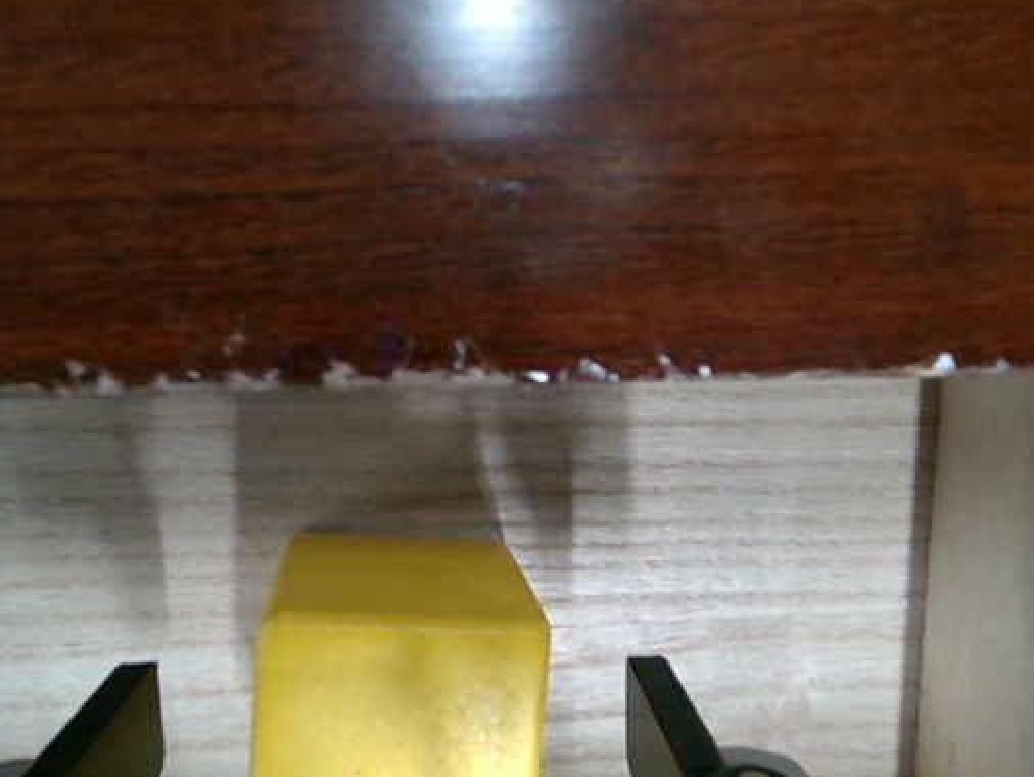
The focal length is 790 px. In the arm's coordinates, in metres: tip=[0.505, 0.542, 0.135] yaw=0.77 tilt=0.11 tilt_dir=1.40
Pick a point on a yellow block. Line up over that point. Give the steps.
Yellow block: at (403, 647)
Where the gripper would land: (394, 673)
Gap right in the image ≈ 0.000 m
Gap up in the image ≈ 0.019 m
Image right, in the arm's axes = (cos(yaw), sin(yaw)) = (cos(0.77), sin(0.77)) = (0.718, 0.696)
Image up, in the arm's axes = (-sin(yaw), cos(yaw)) = (-0.696, 0.718)
Move = gap right · image right + gap up · image up = 0.000 · (0.718, 0.696) + 0.019 · (-0.696, 0.718) = (-0.013, 0.014) m
New position = tip + move = (0.505, 0.542) + (-0.013, 0.014) = (0.492, 0.556) m
Length of the move = √((-0.013)² + 0.014²) = 0.019 m
Lined up to begin with (within 0.02 m)? 0.019 < 0.02, so yes
